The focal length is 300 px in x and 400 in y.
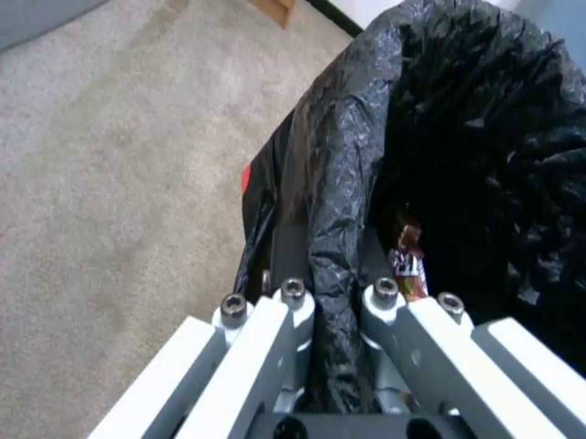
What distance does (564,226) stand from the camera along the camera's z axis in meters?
0.188

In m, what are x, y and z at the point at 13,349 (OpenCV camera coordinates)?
(-0.311, 0.109, 0.327)

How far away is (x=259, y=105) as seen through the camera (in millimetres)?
767

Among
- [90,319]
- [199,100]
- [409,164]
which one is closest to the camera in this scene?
[409,164]

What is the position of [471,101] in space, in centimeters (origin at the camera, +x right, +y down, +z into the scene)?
(10.8, -5.3, 18.1)

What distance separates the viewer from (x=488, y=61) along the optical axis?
0.547 ft

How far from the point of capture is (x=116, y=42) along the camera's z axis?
0.619m

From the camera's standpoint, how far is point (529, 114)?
0.180m

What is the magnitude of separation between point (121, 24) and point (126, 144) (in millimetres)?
271

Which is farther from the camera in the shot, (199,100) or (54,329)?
(199,100)

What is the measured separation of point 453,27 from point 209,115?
1.897ft

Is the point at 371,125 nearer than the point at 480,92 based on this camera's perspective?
Yes

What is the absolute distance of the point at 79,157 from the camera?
46.6 centimetres

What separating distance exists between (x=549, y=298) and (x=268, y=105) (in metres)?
0.684

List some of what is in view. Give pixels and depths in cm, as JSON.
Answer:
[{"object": "round bin", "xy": [361, 158], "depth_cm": 10.8}]

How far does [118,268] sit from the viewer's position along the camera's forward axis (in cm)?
41.9

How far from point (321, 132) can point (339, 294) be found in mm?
50

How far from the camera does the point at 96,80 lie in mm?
549
